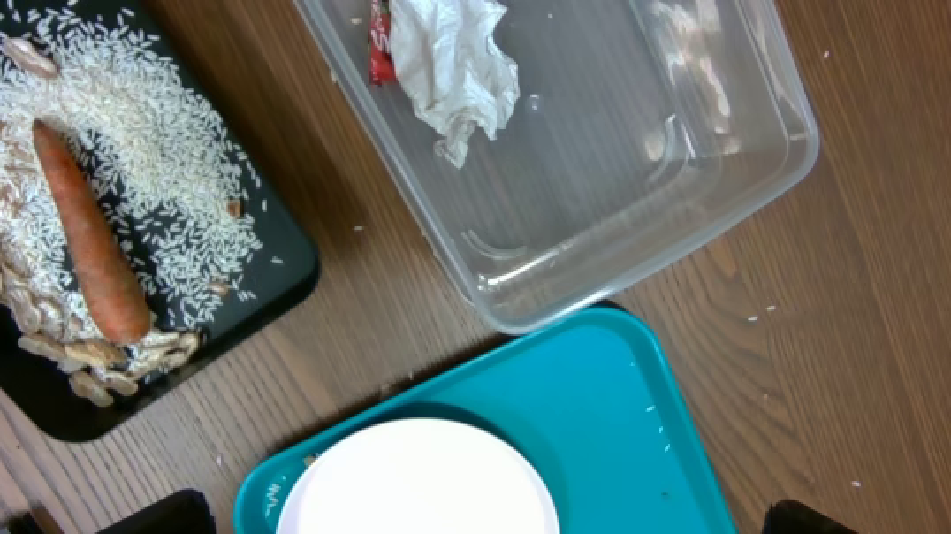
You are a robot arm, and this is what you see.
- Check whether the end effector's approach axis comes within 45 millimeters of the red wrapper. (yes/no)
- no
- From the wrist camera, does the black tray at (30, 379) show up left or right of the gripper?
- Going by the photo, left.
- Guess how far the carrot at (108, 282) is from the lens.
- Somewhere near 311 millimeters.
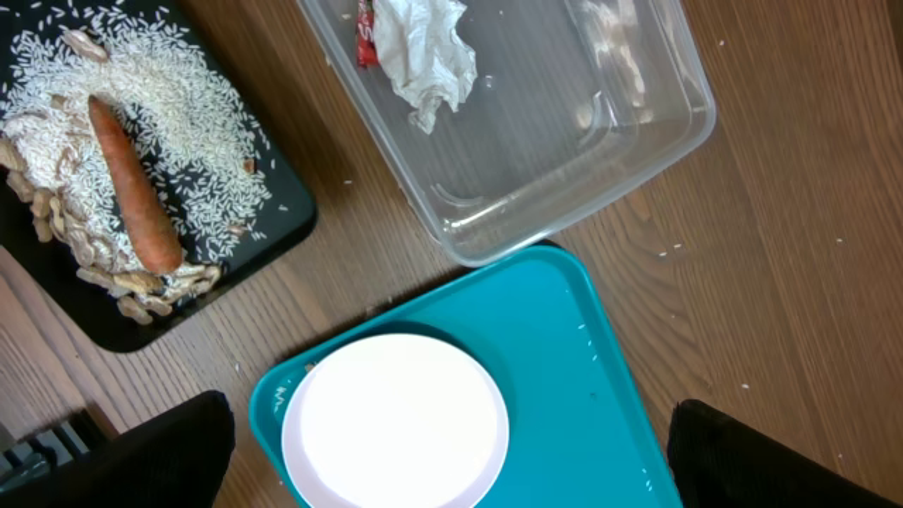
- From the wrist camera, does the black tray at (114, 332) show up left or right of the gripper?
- Going by the photo, left.
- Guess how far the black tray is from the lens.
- Somewhere near 336 millimeters.
